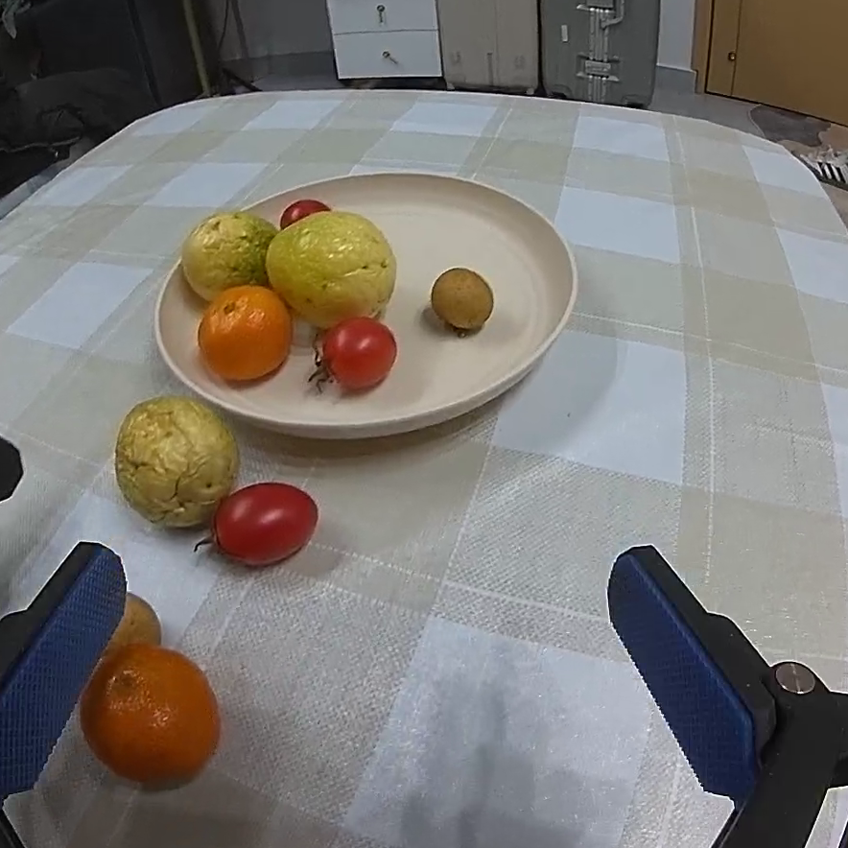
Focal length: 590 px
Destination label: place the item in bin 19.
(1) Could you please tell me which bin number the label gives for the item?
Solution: The label gives bin 19.
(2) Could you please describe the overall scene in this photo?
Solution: A table with a checked cloth holds a round, pale plate with several pieces of fruit and small red tomatoes on it, and more produce lies on the cloth nearby. Two blue-padded gripper fingers reach in from the lower left and right. In the background there are white drawers and what look like suitcases.
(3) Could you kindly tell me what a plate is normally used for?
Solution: A plate is normally used for holding or serving food.
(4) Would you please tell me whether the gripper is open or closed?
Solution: The gripper is open.
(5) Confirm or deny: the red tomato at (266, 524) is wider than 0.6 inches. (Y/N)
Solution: Y
